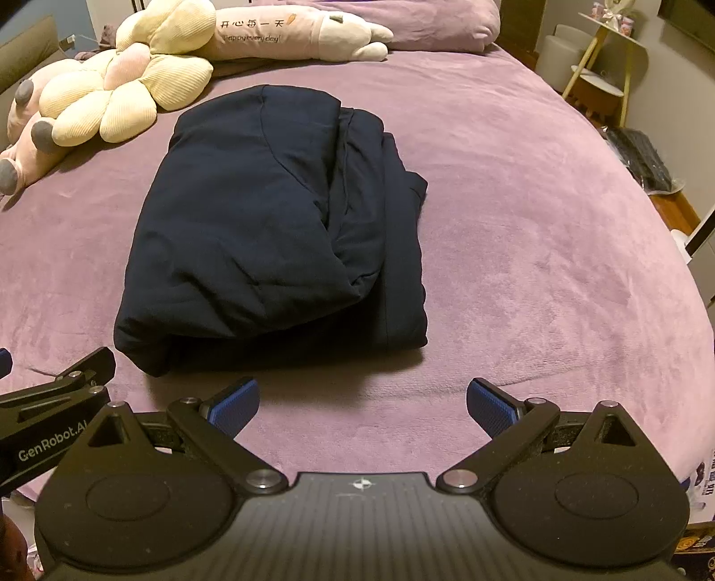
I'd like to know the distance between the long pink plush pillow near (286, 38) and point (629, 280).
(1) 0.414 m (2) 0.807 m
2
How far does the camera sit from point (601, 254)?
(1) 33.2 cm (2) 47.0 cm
1
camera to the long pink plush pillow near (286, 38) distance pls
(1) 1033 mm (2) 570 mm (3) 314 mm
2
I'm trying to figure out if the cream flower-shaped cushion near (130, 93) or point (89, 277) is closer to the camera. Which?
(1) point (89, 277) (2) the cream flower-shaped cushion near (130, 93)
1
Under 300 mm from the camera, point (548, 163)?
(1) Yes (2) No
2
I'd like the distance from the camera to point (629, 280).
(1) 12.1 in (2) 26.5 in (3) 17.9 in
1
